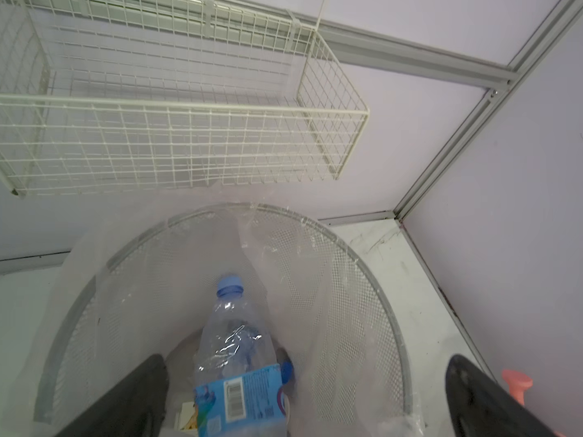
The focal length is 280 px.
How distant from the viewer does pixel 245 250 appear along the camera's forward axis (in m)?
0.315

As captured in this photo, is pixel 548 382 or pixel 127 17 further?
pixel 548 382

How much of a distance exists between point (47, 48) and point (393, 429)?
428 millimetres

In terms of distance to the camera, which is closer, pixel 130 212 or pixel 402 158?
pixel 130 212

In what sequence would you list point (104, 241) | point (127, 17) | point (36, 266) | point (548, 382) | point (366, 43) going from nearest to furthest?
point (104, 241) < point (127, 17) < point (366, 43) < point (36, 266) < point (548, 382)

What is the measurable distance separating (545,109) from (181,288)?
2.160ft

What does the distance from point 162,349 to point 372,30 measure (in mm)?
467

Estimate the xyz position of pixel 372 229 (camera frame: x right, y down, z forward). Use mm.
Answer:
(214, 28, 715)

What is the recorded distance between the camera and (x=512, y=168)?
53.0 cm

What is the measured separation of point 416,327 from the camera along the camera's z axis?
58.2cm

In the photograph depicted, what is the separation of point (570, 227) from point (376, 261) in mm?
360

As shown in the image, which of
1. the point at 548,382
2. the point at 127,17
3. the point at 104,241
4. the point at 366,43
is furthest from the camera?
the point at 548,382

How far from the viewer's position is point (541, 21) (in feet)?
1.432

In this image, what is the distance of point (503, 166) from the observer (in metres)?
0.545

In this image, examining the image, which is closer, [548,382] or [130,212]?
[130,212]

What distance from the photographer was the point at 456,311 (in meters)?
0.682

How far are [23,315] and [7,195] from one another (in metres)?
0.164

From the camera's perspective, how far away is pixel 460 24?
39.4 centimetres

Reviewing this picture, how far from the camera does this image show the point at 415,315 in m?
0.600

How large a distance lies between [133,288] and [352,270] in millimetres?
203

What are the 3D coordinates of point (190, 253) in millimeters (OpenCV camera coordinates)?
(-100, 33, 285)

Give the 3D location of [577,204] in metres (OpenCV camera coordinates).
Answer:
(0.497, -0.023, 0.445)
